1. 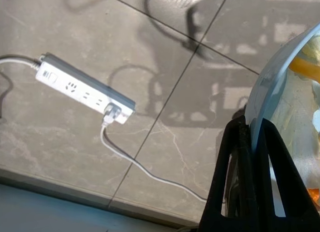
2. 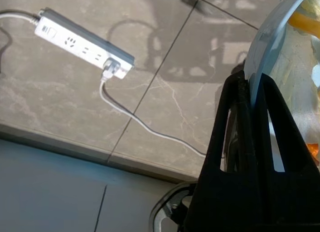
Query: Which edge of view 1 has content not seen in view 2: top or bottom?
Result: Top
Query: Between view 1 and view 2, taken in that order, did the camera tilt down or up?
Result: Down
